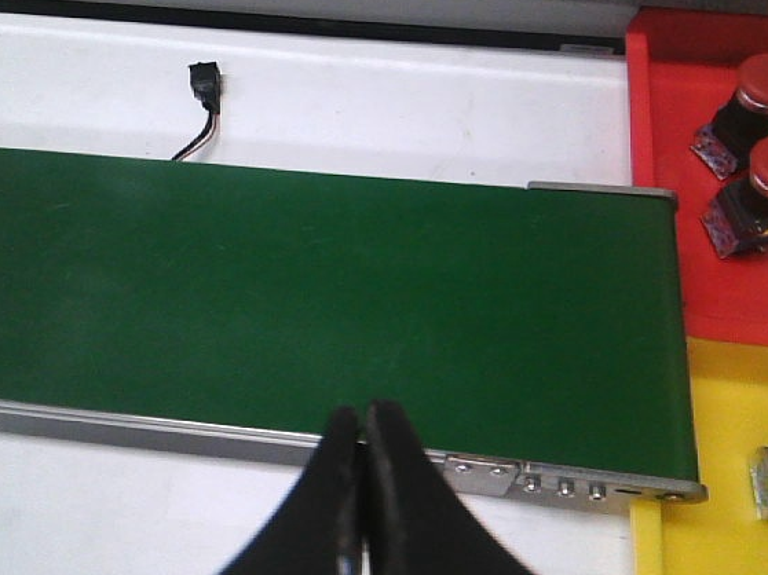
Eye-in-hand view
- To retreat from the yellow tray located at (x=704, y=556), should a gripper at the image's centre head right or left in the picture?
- Left.
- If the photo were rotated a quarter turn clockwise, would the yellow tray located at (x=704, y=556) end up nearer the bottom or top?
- Bottom.
